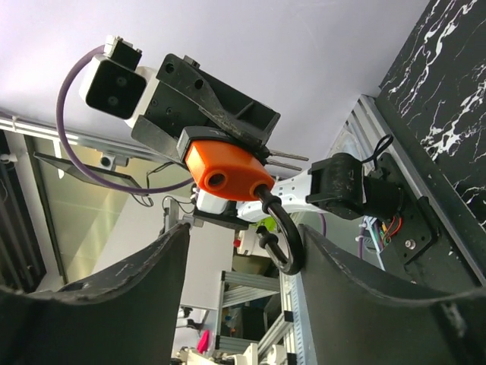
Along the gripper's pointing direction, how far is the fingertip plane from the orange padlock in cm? 1.3
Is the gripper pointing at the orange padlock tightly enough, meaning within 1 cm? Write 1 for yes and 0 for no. 0
